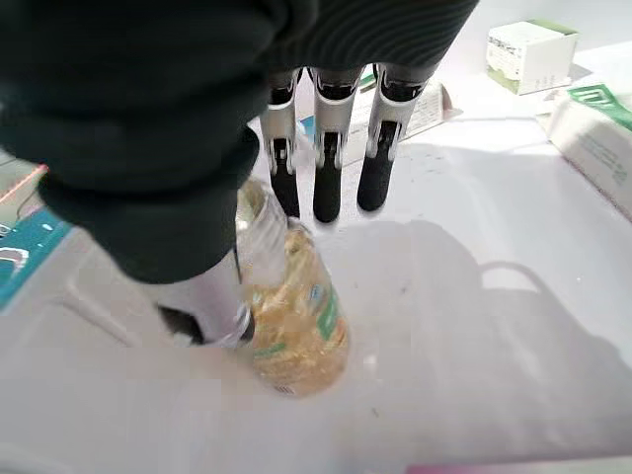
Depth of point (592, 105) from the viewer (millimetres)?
172 mm.
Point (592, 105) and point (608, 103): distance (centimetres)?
1.0 cm.
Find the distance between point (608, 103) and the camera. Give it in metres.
0.172 m.
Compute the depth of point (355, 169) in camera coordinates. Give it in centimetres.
24.0 cm.
